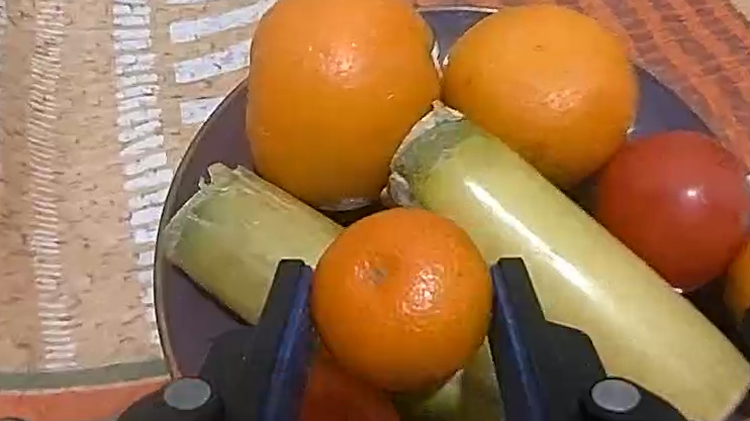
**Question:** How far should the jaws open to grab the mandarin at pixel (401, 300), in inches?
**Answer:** Somewhere near 1.3 inches.

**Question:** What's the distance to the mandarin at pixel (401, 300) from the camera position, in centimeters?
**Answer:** Approximately 10.2 centimeters.

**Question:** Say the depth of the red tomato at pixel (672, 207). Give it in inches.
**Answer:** I'd say 6.2 inches.

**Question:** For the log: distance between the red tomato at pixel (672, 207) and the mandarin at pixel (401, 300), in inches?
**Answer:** Best guess: 3.6 inches.

